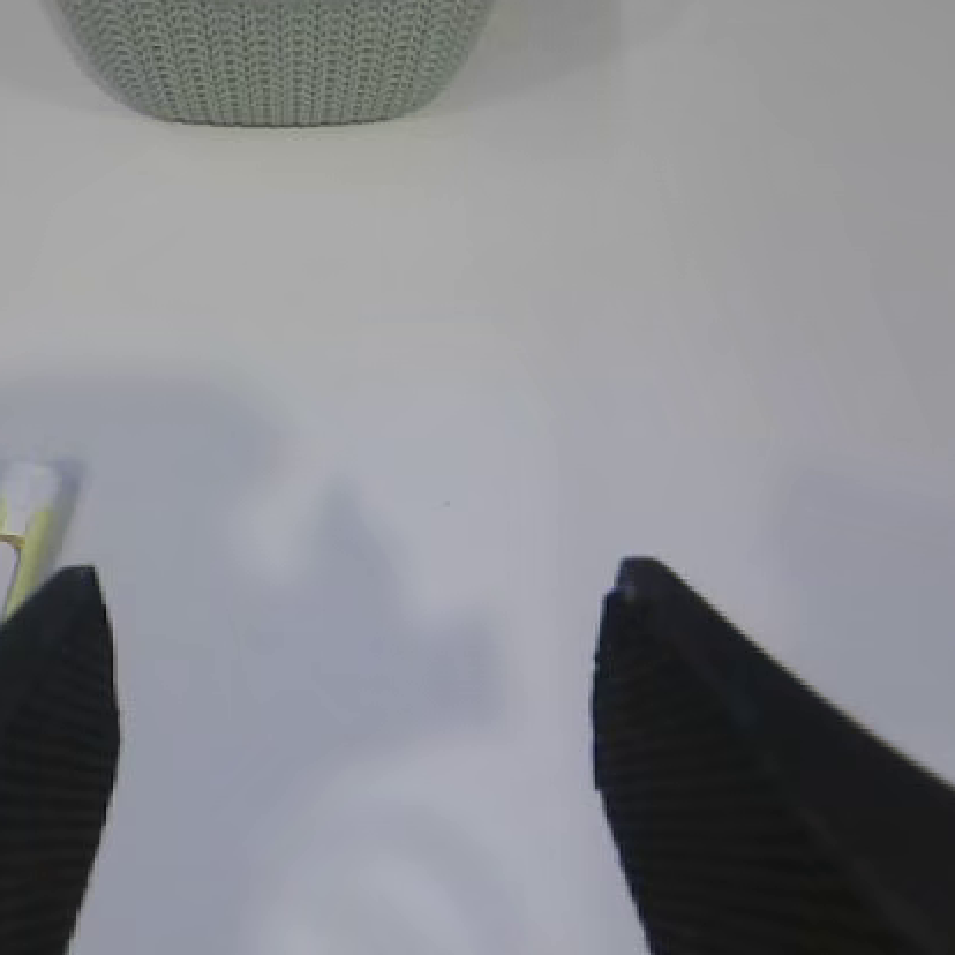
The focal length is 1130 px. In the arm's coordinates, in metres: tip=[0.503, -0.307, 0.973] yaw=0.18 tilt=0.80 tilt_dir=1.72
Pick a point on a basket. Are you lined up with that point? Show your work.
Basket: pixel (206, 54)
Where the gripper would land, going straight down: (315, 717)
Gap right in the picture ≈ -0.034 m
Gap up in the picture ≈ 0.188 m
Picture right, in the arm's axes = (cos(yaw), sin(yaw)) = (cos(0.18), sin(0.18)) = (0.984, 0.179)
Picture up, in the arm's axes = (-sin(yaw), cos(yaw)) = (-0.179, 0.984)
Move = gap right * picture right + gap up * picture up = -0.034 * (0.984, 0.179) + 0.188 * (-0.179, 0.984) = (-0.067, 0.179) m
New position = tip + move = (0.503, -0.307) + (-0.067, 0.179) = (0.436, -0.128) m
Length of the move = sqrt((-0.067)^2 + 0.179^2) = 0.191 m
Lined up (within 0.02 m)? 0.191 >= 0.02, so no
